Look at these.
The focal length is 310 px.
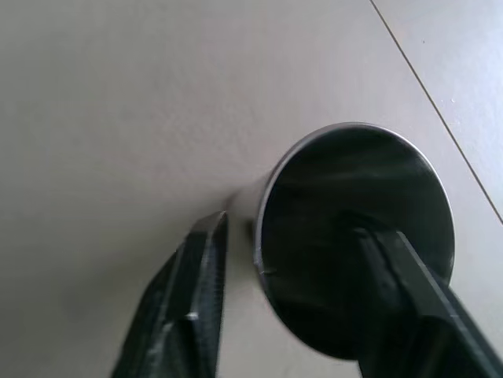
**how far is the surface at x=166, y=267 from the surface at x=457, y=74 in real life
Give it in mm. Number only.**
244

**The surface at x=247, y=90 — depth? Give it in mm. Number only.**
161

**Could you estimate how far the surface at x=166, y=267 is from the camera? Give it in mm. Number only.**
67

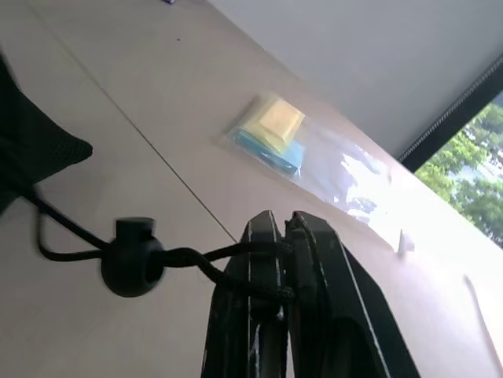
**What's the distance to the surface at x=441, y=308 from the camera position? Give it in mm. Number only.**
310

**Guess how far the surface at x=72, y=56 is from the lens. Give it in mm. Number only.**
288

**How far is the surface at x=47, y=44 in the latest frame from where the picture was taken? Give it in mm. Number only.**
283

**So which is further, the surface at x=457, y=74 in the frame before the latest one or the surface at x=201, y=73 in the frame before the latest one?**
surface at x=457, y=74 in the frame before the latest one

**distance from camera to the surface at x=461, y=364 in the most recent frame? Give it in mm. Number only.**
270

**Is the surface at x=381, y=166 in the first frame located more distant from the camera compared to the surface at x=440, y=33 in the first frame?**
No.

